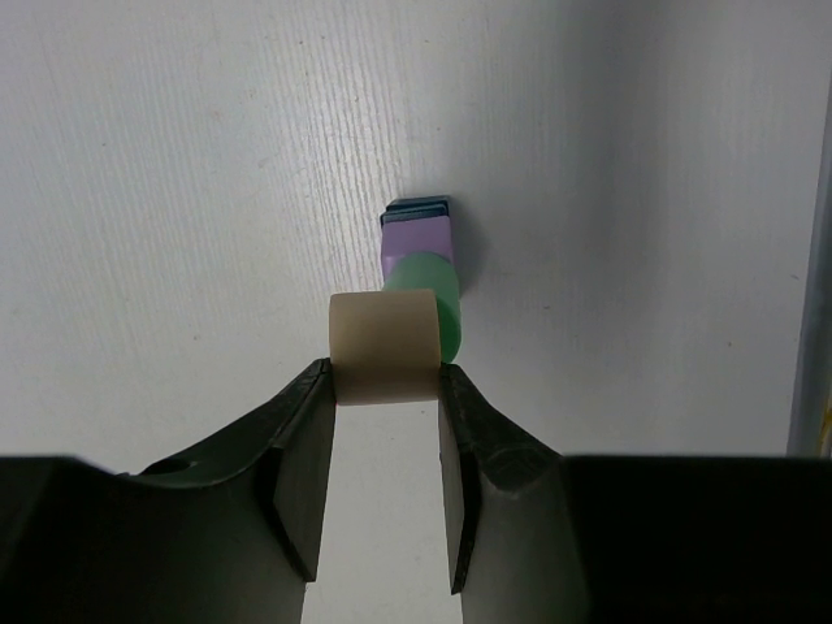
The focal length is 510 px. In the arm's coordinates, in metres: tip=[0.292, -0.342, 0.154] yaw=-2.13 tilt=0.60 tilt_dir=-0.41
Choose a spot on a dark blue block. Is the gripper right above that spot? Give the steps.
Dark blue block: at (416, 207)
Spot straight below the gripper: (387, 374)
Offset right in the image ≈ -0.001 m
Offset up in the image ≈ 0.039 m
Image right, in the arm's axes = (cos(yaw), sin(yaw)) = (cos(-2.13), sin(-2.13)) = (-0.531, -0.848)
Image up, in the arm's axes = (-sin(yaw), cos(yaw)) = (0.848, -0.531)
Move = offset right × image right + offset up × image up = -0.001 × (-0.531, -0.848) + 0.039 × (0.848, -0.531) = (0.034, -0.020) m
Target = tip + move = (0.292, -0.342) + (0.034, -0.020) = (0.326, -0.362) m
Distance to move = √(0.034² + (-0.020)²) = 0.039 m
Lined up (within 0.02 m)? 0.039 ≥ 0.02, so no
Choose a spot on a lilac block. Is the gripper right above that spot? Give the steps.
Lilac block: at (416, 241)
Spot straight below the gripper: (387, 374)
Offset right in the image ≈ 0.001 m
Offset up in the image ≈ 0.027 m
Image right, in the arm's axes = (cos(yaw), sin(yaw)) = (cos(-2.13), sin(-2.13)) = (-0.531, -0.848)
Image up, in the arm's axes = (-sin(yaw), cos(yaw)) = (0.848, -0.531)
Move = offset right × image right + offset up × image up = 0.001 × (-0.531, -0.848) + 0.027 × (0.848, -0.531) = (0.022, -0.015) m
Target = tip + move = (0.292, -0.342) + (0.022, -0.015) = (0.314, -0.357) m
Distance to move = √(0.022² + (-0.015)²) = 0.027 m
Lined up (within 0.02 m)? 0.027 ≥ 0.02, so no
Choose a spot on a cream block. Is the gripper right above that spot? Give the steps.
Cream block: at (382, 346)
Spot straight below the gripper: (387, 374)
Offset right in the image ≈ -0.001 m
Offset up in the image ≈ 0.010 m
Image right, in the arm's axes = (cos(yaw), sin(yaw)) = (cos(-2.13), sin(-2.13)) = (-0.531, -0.848)
Image up, in the arm's axes = (-sin(yaw), cos(yaw)) = (0.848, -0.531)
Move = offset right × image right + offset up × image up = -0.001 × (-0.531, -0.848) + 0.010 × (0.848, -0.531) = (0.009, -0.004) m
Target = tip + move = (0.292, -0.342) + (0.009, -0.004) = (0.301, -0.346) m
Distance to move = √(0.009² + (-0.004)²) = 0.010 m
Lined up (within 0.02 m)? 0.010 < 0.02, so yes
